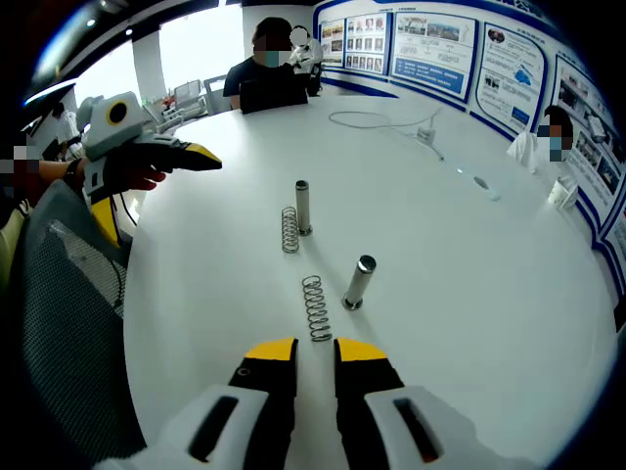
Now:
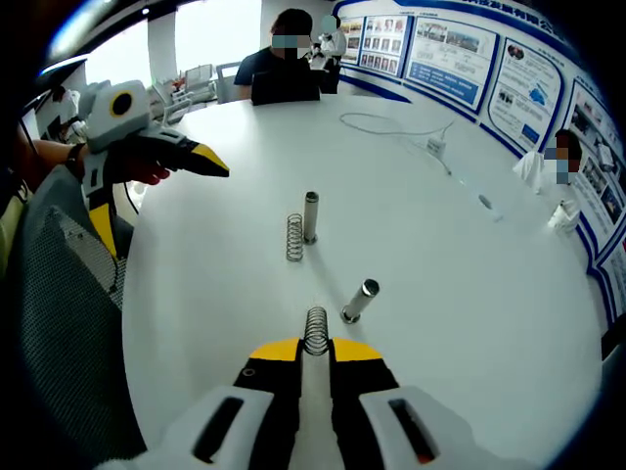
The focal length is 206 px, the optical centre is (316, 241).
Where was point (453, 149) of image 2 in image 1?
[443, 135]
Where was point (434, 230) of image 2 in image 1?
[431, 213]
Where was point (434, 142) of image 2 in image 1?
[424, 130]
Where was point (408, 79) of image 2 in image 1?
[394, 76]
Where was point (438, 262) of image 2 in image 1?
[438, 244]
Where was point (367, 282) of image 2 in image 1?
[362, 258]
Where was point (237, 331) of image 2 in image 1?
[237, 326]
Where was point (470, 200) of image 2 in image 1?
[466, 182]
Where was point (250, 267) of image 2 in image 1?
[248, 263]
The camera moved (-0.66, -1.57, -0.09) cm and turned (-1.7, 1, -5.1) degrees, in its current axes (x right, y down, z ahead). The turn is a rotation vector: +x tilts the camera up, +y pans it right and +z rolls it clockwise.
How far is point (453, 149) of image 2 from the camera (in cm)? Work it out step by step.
Same point in image 1: (443, 135)
Lens distortion: too large to triangulate
Depth ~ 46.3 cm
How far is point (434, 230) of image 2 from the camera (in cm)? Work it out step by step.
Same point in image 1: (431, 213)
Lens distortion: too large to triangulate
Depth ~ 24.0 cm
